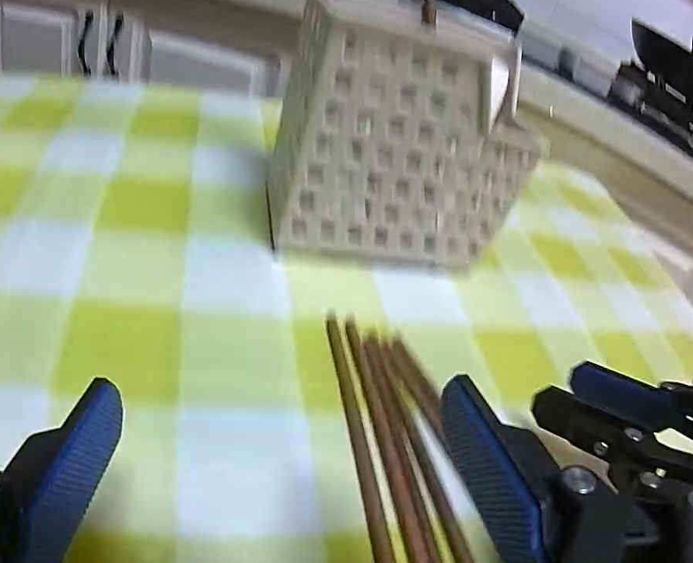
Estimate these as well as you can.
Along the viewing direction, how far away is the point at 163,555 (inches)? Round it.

About 6 inches

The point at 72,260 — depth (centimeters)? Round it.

About 23 centimeters

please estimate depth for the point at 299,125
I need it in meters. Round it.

About 0.24 meters

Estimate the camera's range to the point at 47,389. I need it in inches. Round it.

About 7 inches

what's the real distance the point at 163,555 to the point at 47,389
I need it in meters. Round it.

About 0.09 meters

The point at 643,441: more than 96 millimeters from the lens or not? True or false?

True

